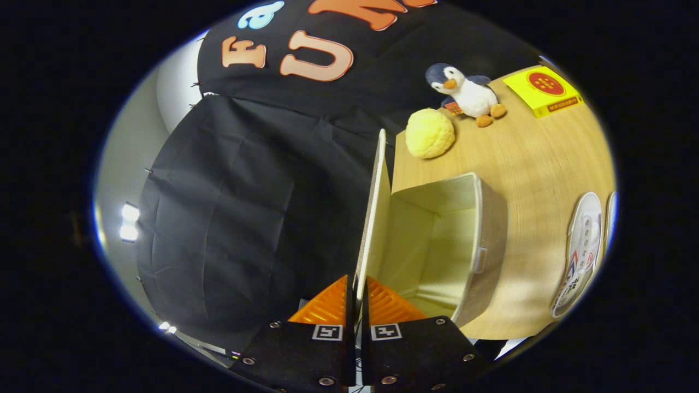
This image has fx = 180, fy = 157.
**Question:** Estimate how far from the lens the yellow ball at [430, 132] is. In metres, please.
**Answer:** approx. 0.414m

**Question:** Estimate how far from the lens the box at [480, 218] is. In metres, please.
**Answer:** approx. 0.185m

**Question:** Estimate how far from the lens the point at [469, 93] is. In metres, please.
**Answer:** approx. 0.289m

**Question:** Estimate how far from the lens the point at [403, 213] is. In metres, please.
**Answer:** approx. 0.357m

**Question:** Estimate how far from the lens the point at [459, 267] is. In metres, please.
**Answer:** approx. 0.318m

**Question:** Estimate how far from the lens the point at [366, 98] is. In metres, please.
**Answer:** approx. 0.739m

